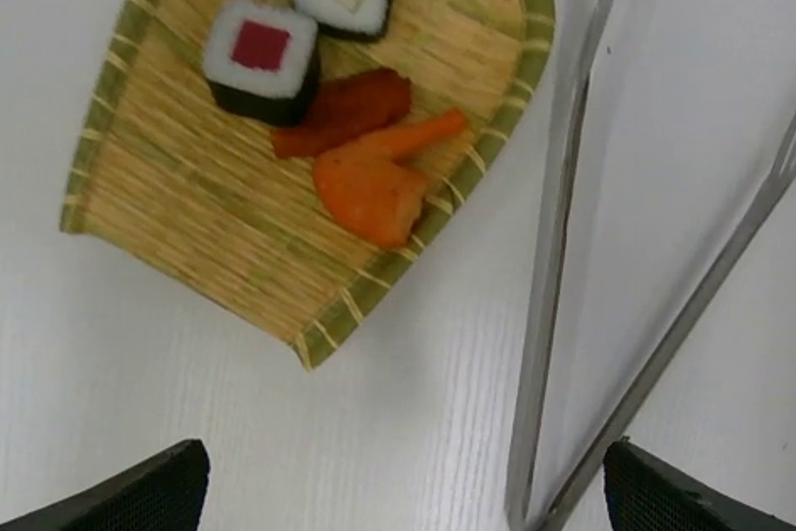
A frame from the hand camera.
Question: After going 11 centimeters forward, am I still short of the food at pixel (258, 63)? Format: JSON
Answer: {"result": true}

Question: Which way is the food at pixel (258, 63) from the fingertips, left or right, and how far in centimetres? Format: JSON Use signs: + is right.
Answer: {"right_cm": -6.0}

